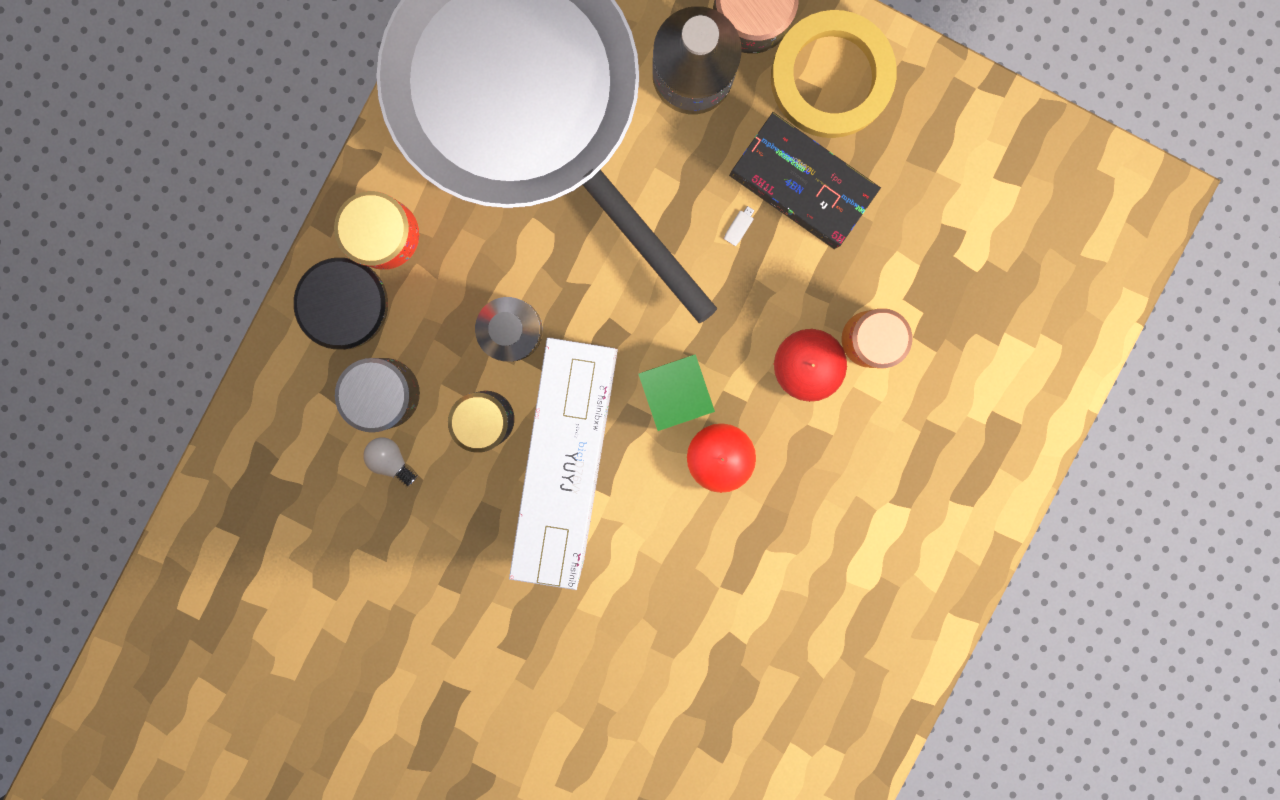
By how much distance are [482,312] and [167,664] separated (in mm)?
452

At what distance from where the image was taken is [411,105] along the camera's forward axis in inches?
95.43

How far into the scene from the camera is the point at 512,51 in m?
2.426

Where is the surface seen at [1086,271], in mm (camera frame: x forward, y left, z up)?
(2434, -416, 120)

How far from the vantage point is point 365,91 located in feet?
10.484

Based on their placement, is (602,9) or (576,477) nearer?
(576,477)

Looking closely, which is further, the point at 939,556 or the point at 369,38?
the point at 369,38

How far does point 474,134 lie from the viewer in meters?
2.427

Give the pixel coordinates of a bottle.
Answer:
(508, 329)

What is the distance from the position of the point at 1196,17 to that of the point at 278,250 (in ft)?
3.803

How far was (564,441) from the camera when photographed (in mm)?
2135

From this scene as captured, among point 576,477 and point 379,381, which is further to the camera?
point 379,381

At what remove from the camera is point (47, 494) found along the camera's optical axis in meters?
3.204

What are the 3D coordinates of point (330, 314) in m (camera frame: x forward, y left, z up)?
(2.399, 0.284, 0.079)

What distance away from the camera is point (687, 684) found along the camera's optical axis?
244.0cm

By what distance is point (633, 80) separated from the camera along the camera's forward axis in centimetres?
238.9

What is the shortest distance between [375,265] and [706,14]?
37.1 cm

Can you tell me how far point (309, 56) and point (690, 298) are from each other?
1002 mm
